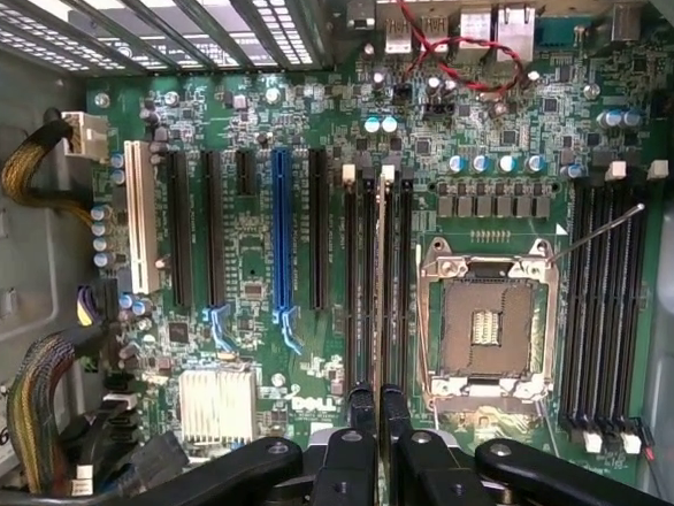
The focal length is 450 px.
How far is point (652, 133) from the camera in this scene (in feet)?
0.79

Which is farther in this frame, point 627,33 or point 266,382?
point 266,382

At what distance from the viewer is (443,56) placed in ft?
0.79

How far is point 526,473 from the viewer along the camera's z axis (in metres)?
0.09

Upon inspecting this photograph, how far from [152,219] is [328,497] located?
0.22 m

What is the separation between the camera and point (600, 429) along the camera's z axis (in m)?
0.25

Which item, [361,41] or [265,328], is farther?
[265,328]

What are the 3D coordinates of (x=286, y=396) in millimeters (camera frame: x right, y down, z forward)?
(-30, 87, 273)

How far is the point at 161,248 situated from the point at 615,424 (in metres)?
0.28

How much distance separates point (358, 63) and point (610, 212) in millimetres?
159

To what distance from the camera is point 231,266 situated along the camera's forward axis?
0.27 metres

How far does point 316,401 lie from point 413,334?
0.07 meters

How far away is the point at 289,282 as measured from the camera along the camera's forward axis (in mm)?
258

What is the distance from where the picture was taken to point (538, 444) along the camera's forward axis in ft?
0.86

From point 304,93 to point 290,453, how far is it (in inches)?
8.02

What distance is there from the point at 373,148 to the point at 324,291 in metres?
0.09

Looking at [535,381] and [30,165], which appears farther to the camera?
[535,381]

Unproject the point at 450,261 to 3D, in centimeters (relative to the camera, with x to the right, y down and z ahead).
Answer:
(6.3, 0.5, 25.0)

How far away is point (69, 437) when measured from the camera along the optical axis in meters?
0.28

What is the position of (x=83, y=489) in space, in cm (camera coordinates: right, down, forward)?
(-13.5, 12.5, 23.4)

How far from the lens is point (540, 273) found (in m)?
0.25
